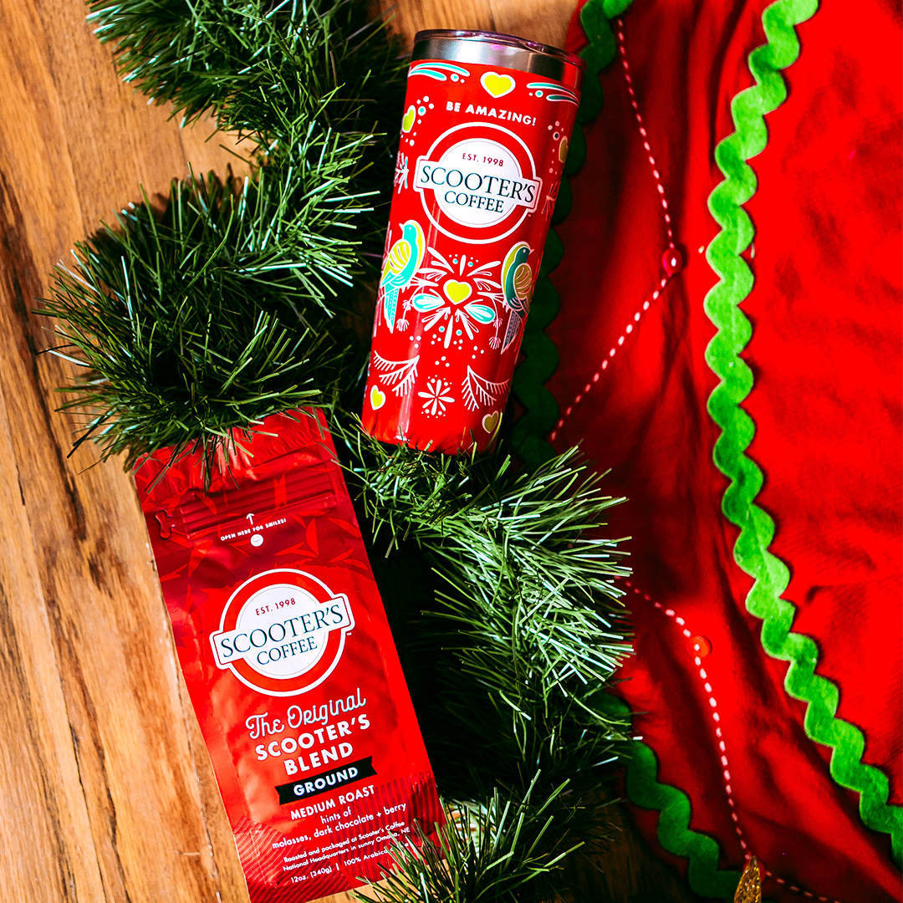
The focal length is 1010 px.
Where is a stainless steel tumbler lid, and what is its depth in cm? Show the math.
Pixel: (500, 54)
Edge pixels: (414, 38), (585, 67)
Apparent size = √((585 - 414)² + (67 - 38)²) = 173 px
Physical size ≈ 7.6 cm
Distance = focal length × physical size / apparent size = 1010 × 7.6 / 173 = 44.4 cm
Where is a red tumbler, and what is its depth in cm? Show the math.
Pixel: (464, 233)
Edge pixels: (425, 450), (504, 34)
Apparent size = √((504 - 425)² + (450 - 34)²) = 423 px
Physical size ≈ 19.4 cm
Distance = focal length × physical size / apparent size = 1010 × 19.4 / 423 = 46.3 cm
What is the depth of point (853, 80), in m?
0.55
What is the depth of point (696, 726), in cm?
55.0
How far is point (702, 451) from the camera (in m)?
0.56
